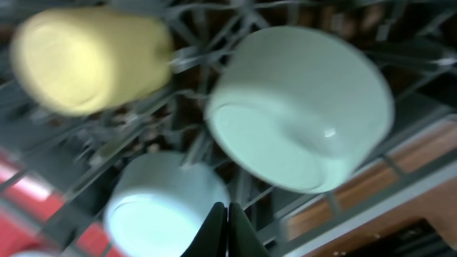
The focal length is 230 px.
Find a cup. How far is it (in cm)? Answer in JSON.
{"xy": [298, 113], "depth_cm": 11.8}
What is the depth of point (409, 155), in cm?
17.9
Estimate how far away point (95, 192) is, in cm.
27.3
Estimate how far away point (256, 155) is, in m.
0.16
